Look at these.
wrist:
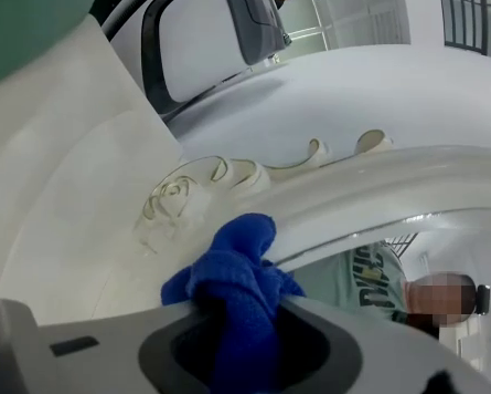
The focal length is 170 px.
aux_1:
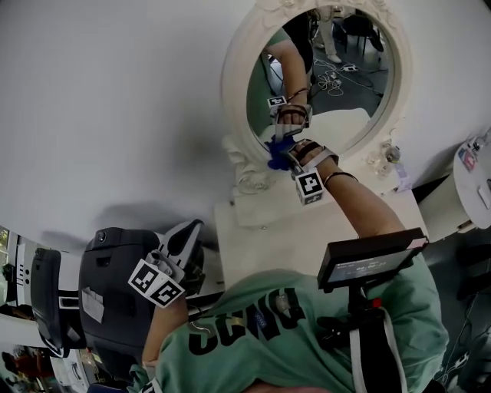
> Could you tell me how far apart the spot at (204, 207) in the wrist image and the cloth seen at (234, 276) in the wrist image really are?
9.9 cm
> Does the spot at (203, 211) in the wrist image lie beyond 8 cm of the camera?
yes
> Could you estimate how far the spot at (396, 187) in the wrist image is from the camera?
8.7 cm
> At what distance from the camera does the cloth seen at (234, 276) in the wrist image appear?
8.4 cm
